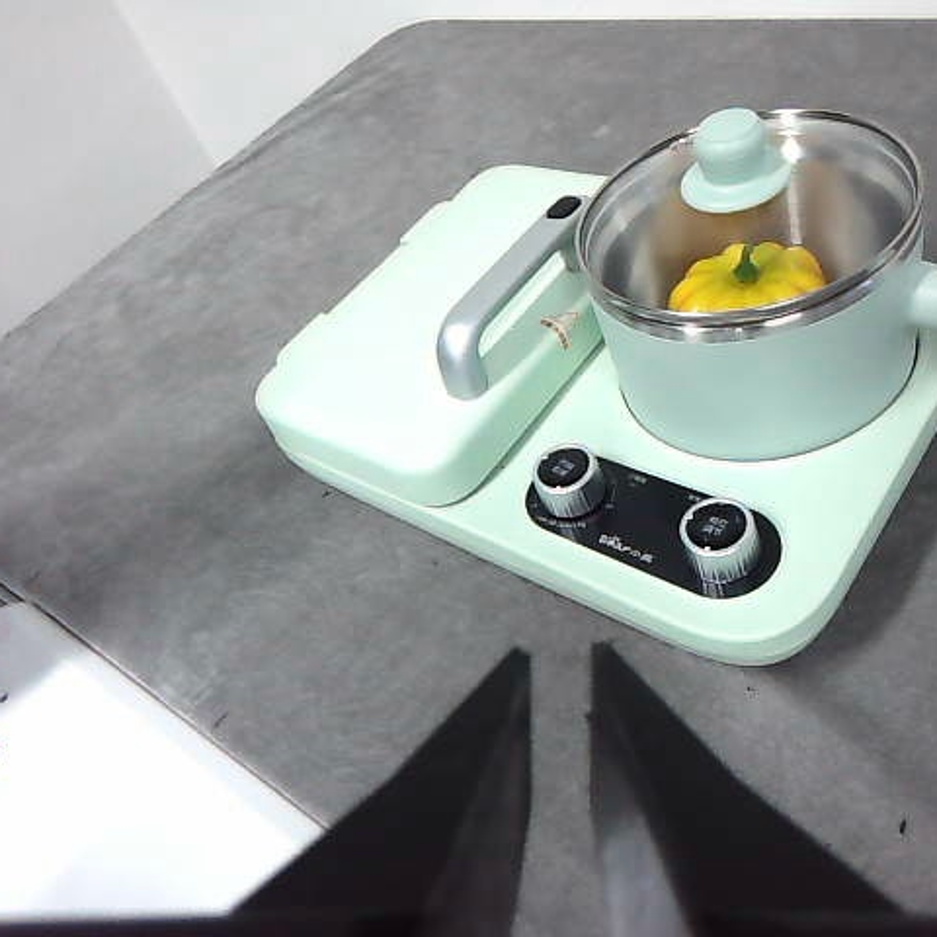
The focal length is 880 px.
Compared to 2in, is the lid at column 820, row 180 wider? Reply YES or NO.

YES.

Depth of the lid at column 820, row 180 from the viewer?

43.0cm.

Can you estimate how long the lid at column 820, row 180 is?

15.6cm.

